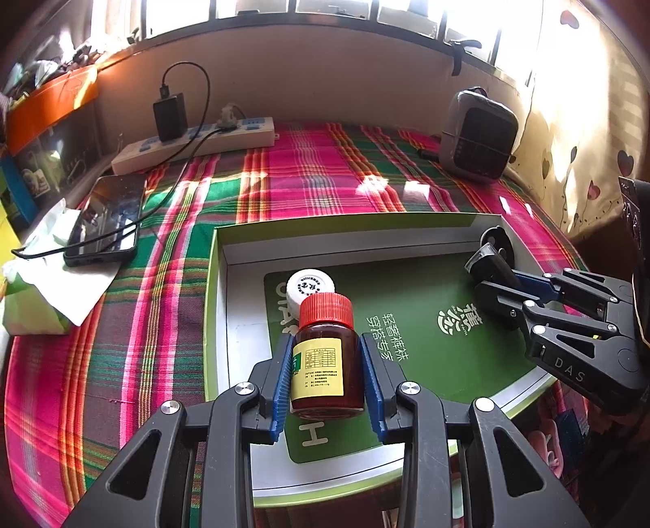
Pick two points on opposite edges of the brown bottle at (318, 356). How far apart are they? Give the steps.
Physical size ≈ 2.9 cm
Opposite edges: (293, 357), (360, 355)
Apparent size = sqrt((360 - 293)^2 + (357 - 355)^2) = 67 px
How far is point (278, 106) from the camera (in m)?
0.367
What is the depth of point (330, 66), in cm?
32.2
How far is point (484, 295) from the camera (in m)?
0.155
